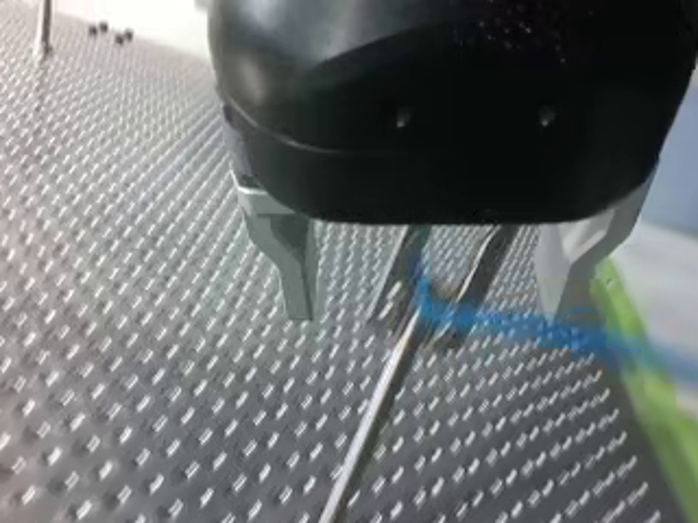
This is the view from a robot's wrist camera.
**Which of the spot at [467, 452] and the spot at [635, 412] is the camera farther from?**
The spot at [635, 412].

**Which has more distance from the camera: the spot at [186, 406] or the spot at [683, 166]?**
The spot at [683, 166].

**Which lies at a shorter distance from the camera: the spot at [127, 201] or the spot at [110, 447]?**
The spot at [110, 447].

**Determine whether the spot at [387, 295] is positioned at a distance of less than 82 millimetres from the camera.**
Nope.

